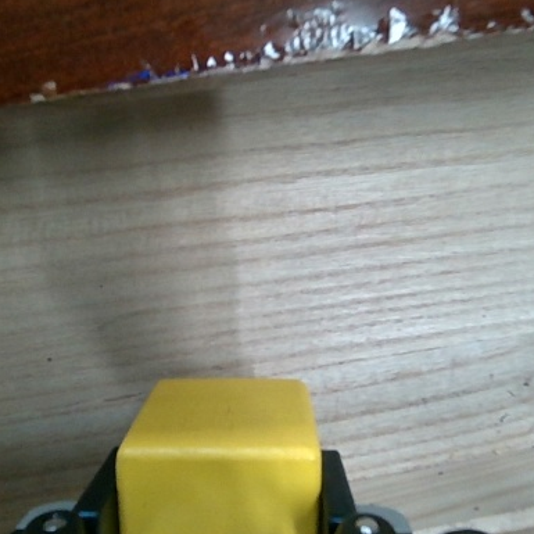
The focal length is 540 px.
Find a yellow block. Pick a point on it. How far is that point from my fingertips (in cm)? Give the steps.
Where the fingertips would meet: at (228, 479), depth ≈ 16.4 cm
Yellow block: at (219, 462), depth ≈ 12.8 cm
Ahead = object depth - fingertip depth = 12.8 - 16.4 = -3.6 cm
Right of the fingertips ≈ 0.0 cm
Down from the fingertips ≈ -1.7 cm
Total distance = sqrt(ahead^2 + right^2 + down^2) = sqrt((-3.6)^2 + 0.0^2 + (-1.7)^2) = 4.0 cm
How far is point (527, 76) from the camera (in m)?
0.214
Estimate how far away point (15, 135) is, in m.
0.197
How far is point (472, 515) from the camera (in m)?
0.213
